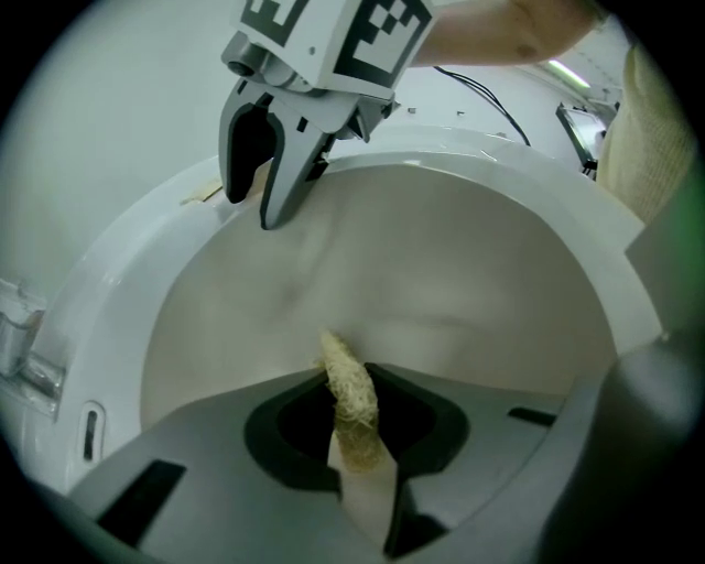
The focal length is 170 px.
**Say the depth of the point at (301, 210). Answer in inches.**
5.8 inches

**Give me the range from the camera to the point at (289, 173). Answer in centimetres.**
9.8 centimetres

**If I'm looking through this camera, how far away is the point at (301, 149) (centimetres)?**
8.6 centimetres

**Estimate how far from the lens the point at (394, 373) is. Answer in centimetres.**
8.6 centimetres

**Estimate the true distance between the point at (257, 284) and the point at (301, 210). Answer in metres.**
0.084 metres

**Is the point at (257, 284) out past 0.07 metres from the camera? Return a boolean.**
true

